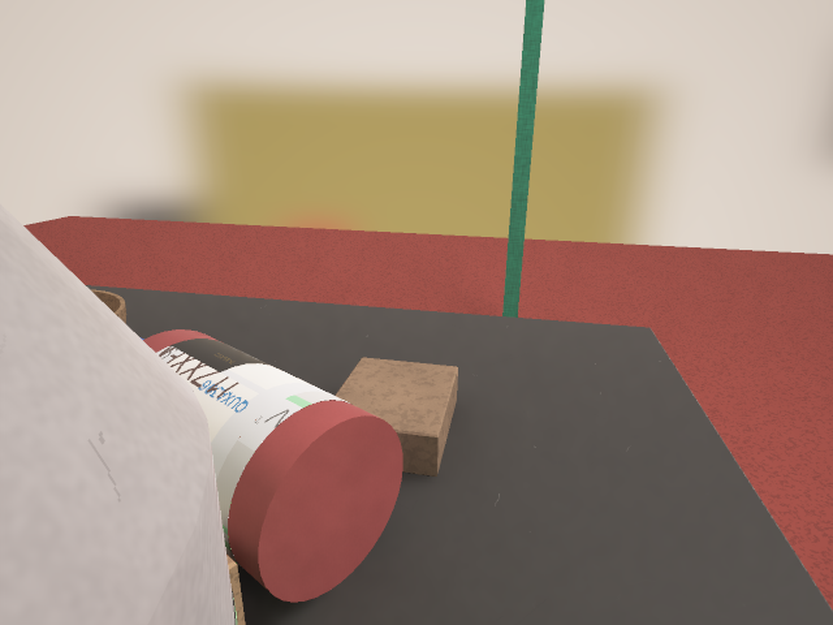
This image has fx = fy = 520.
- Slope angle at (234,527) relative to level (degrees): 80
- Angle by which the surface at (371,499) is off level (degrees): 90
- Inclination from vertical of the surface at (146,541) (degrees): 31
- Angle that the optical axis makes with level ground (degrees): 20
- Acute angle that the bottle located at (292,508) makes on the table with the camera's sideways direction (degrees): 40
